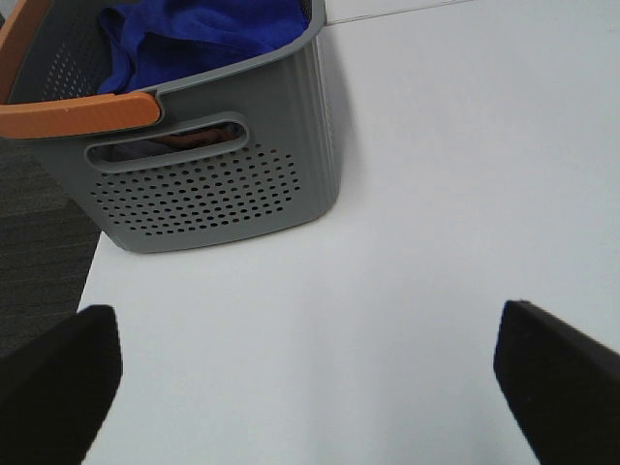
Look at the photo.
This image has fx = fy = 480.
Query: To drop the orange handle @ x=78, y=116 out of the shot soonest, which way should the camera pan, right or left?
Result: Right.
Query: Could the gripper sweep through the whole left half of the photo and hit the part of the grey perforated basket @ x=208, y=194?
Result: Yes.
